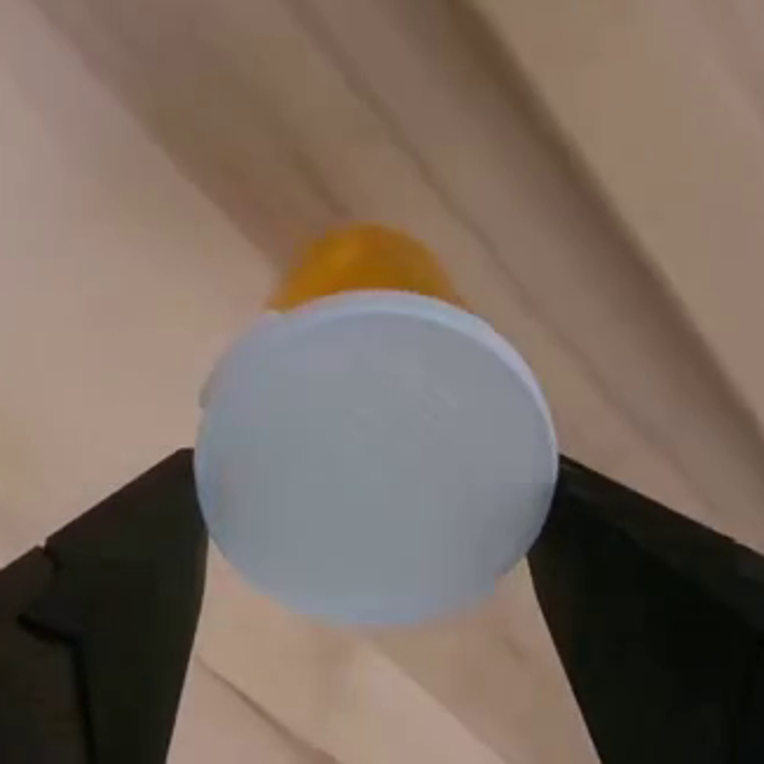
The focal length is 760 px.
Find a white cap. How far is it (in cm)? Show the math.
Position in the image: (378, 458)
Endpoints: (195, 458), (556, 458)
Size in pixels = 556 − 195 = 361 px
Real size ≈ 4.3 cm
Distance from the camera = focal length × real size / size in pixels = 760 × 4.3 / 361 = 9.1 cm
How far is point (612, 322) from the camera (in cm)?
23.1
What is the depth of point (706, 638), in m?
0.07
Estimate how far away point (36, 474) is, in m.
0.23
